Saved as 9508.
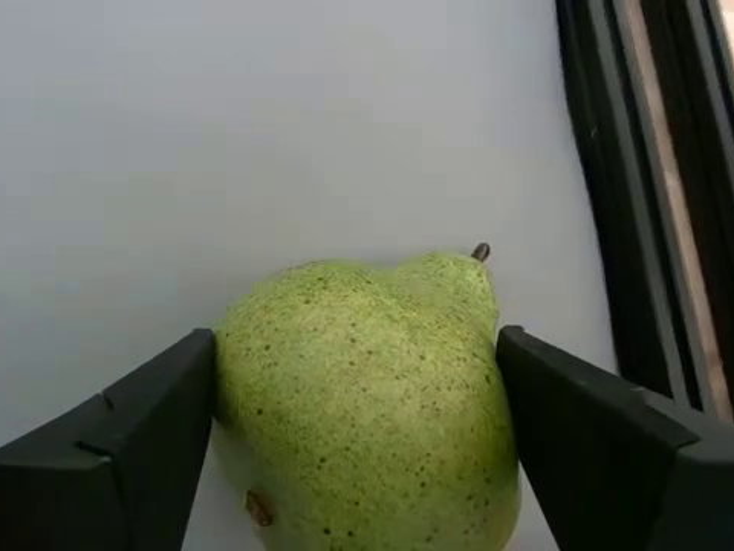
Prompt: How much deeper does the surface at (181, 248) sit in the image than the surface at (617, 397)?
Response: by 70 millimeters

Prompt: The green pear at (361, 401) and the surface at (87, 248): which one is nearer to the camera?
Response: Looks like the green pear at (361, 401).

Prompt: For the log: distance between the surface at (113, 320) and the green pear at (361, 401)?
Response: Somewhere around 90 millimeters.

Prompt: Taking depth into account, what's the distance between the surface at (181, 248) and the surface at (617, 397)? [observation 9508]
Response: Roughly 119 millimeters.

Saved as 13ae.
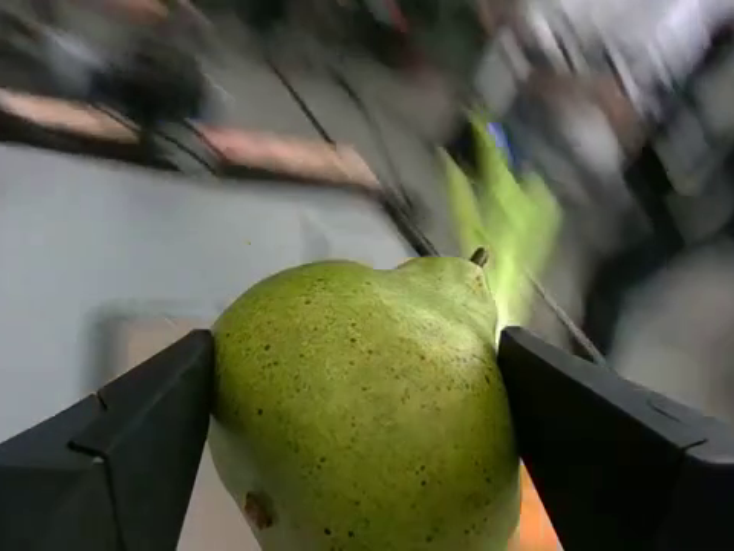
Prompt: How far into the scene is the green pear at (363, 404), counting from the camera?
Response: 85 millimeters.

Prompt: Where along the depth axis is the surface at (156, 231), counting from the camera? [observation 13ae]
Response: That's 518 millimeters.

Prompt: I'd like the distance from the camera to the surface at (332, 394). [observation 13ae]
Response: Estimated at 86 millimeters.

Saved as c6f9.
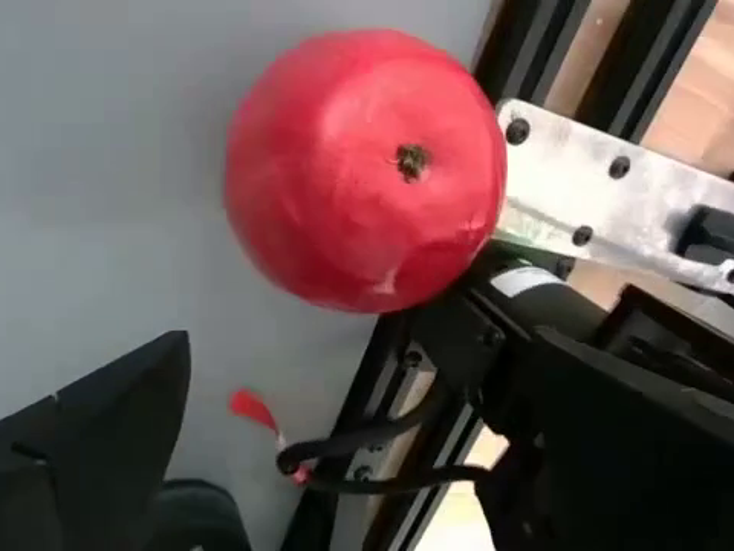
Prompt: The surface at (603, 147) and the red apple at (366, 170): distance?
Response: 123 millimeters or so.

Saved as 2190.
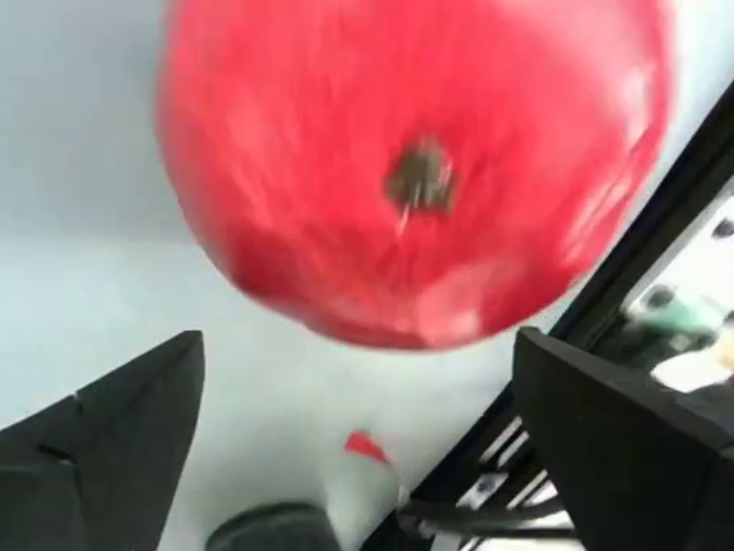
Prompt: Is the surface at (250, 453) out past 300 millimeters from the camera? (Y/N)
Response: N

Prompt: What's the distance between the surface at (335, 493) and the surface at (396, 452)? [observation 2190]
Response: I'd say 37 millimeters.

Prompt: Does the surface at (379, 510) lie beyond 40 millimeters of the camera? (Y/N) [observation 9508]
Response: Y

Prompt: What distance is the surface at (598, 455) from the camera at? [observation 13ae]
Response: About 77 millimeters.

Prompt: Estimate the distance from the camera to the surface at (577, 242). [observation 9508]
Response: 188 millimeters or so.

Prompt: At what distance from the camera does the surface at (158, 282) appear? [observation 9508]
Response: I'd say 143 millimeters.

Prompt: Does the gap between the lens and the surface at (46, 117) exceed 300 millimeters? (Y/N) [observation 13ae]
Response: Y

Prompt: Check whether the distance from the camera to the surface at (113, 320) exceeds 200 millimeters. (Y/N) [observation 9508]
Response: N

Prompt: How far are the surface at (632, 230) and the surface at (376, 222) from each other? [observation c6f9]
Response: Just about 151 millimeters.

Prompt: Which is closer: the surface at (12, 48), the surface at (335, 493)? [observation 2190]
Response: Going with the surface at (12, 48).

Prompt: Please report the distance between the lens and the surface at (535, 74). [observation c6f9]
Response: It's roughly 181 millimeters from the lens.

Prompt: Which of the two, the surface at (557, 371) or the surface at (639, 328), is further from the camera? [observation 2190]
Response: Farther: the surface at (639, 328)

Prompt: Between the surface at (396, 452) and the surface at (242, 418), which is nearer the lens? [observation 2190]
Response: It looks like the surface at (242, 418) is nearer.

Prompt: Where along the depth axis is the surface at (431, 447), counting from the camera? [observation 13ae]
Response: Roughly 85 millimeters from the viewpoint.

